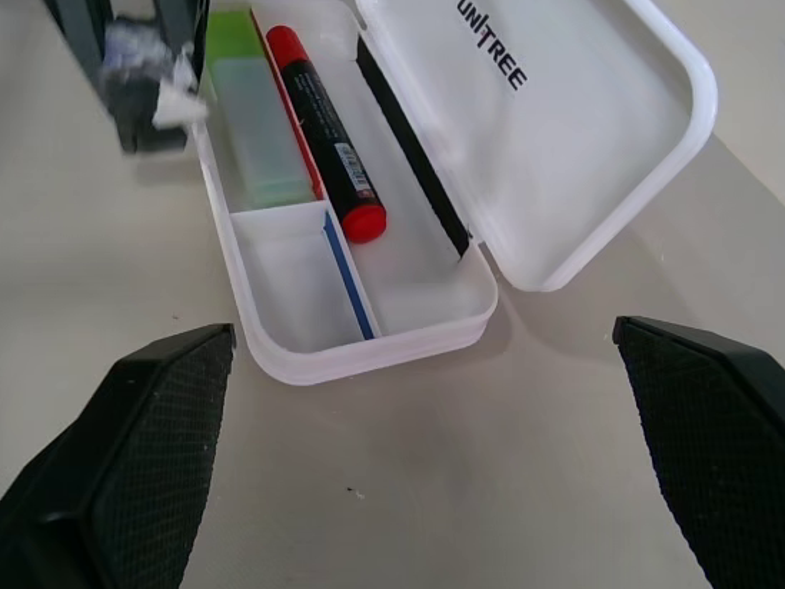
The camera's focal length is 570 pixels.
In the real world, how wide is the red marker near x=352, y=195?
1.6 cm
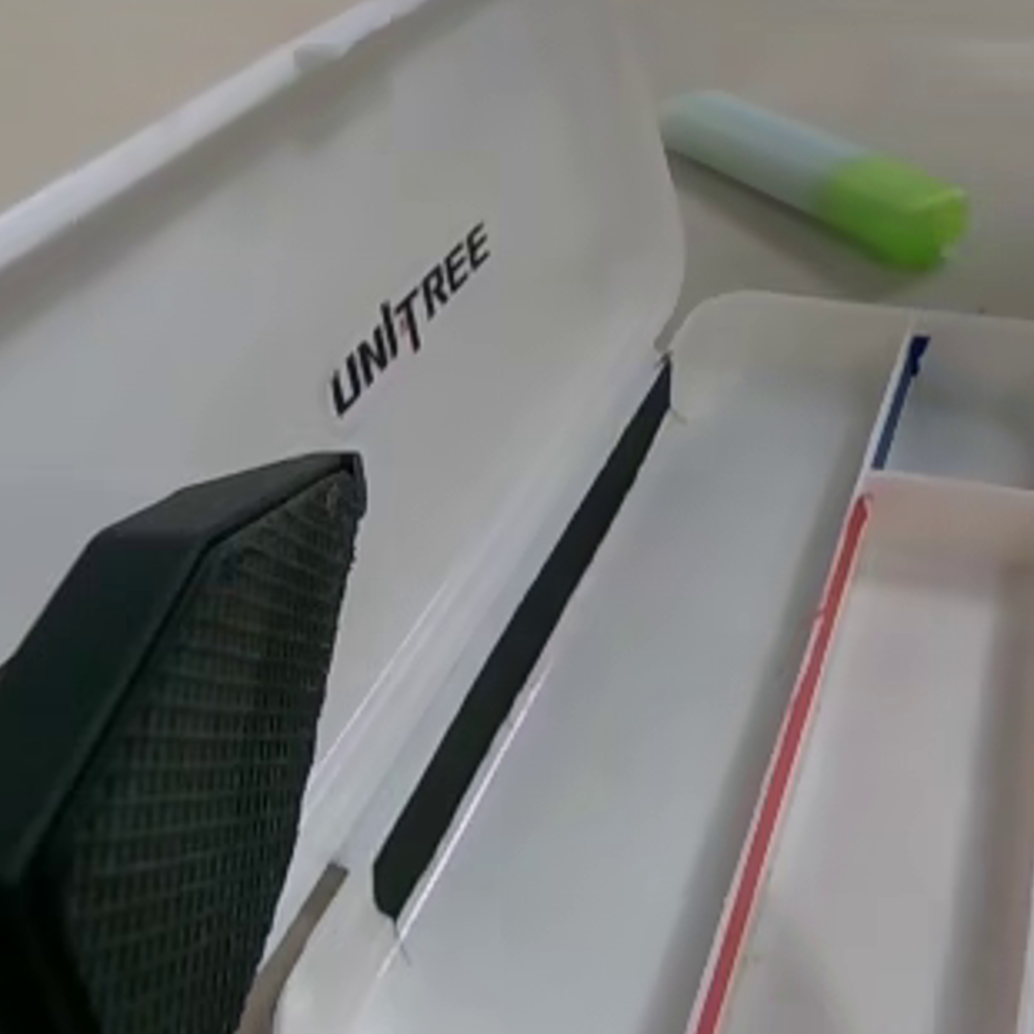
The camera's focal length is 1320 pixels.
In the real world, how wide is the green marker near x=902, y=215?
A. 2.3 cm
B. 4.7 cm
A.
